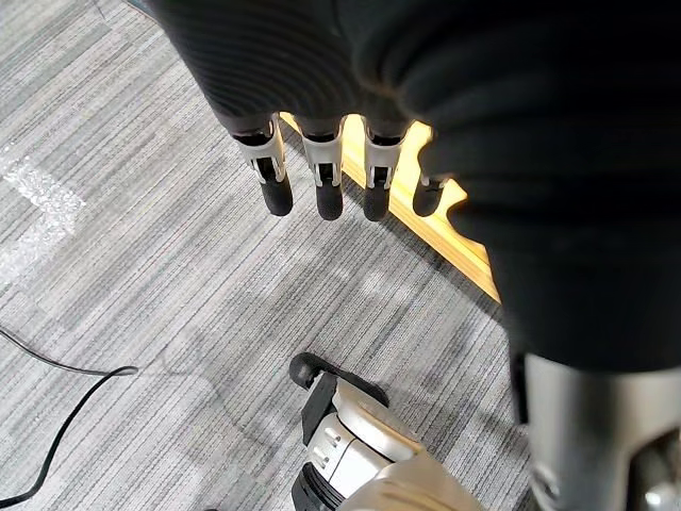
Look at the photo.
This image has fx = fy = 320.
The range from the camera to the surface at 210,418 is 52 cm.
Going straight from the surface at 528,468 to the surface at 331,188 covers 65 cm.
The surface at 178,120 is at a depth of 63 cm.
Between the surface at 178,120 and the surface at 210,418, the distance is 55 cm.
